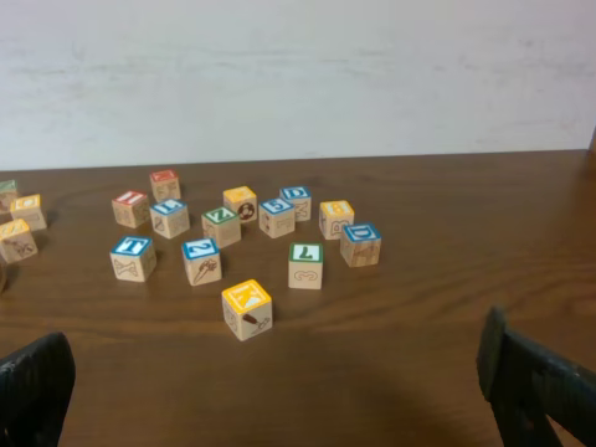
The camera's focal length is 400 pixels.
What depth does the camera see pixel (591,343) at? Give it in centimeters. 32.1 cm
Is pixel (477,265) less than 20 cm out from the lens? No
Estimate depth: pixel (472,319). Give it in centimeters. 33.9 cm
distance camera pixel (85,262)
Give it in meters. 0.390 m
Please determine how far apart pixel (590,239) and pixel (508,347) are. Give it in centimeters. 44.7 cm
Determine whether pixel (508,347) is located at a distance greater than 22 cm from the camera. No
